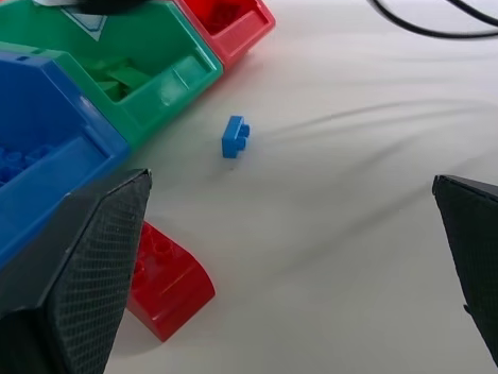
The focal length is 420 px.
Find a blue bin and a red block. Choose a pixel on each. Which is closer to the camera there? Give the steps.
Blue bin: at (14, 137), depth ≈ 24.1 cm
Red block: at (172, 286), depth ≈ 16.4 cm
Comparison: 16.4 < 24.1
Answer: red block
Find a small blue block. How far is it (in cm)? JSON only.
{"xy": [234, 141], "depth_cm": 25.8}
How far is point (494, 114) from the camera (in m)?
0.291
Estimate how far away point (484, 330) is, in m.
0.079
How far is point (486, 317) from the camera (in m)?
0.078
